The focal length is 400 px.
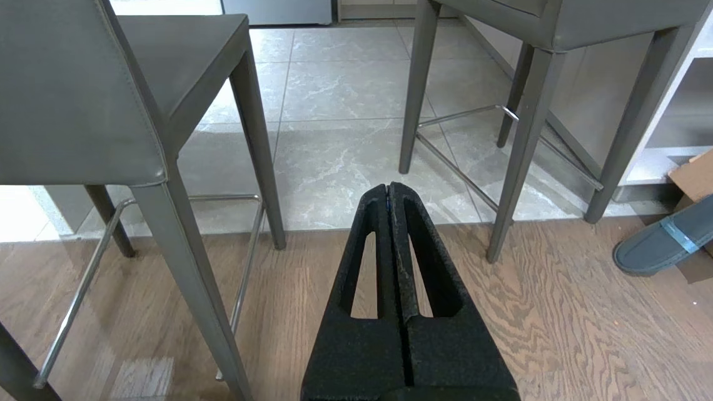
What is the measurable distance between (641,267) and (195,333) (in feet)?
3.340

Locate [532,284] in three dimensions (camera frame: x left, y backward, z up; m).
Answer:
(-0.411, -0.935, -0.196)

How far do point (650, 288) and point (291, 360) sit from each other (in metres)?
0.832

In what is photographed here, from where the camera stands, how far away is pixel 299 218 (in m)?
1.114

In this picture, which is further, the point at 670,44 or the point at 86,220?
the point at 86,220

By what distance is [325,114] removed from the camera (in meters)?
1.561

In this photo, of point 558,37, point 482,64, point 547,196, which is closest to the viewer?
point 558,37

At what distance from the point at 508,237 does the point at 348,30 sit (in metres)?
1.683

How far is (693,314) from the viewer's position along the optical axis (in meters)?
0.871

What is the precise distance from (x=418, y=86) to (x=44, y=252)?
1045 millimetres

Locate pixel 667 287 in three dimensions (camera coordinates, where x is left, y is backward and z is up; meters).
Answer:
(-0.724, -0.928, -0.203)

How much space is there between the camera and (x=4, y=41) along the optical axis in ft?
0.982

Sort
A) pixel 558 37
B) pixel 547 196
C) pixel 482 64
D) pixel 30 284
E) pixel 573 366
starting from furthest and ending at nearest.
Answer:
pixel 482 64 → pixel 547 196 → pixel 30 284 → pixel 573 366 → pixel 558 37

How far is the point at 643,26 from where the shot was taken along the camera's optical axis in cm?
70.5

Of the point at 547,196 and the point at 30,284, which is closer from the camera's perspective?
the point at 30,284

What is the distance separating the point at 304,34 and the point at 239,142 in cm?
111.6

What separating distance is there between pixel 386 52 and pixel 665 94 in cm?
137.6

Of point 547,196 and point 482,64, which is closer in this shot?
point 547,196

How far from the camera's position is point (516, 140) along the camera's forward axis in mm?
792

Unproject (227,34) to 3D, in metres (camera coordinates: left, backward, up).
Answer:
(0.189, -0.596, 0.244)

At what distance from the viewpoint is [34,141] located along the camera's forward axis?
354 mm

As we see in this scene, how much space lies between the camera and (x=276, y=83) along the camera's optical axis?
5.827 feet

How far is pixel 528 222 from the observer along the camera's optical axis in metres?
1.097
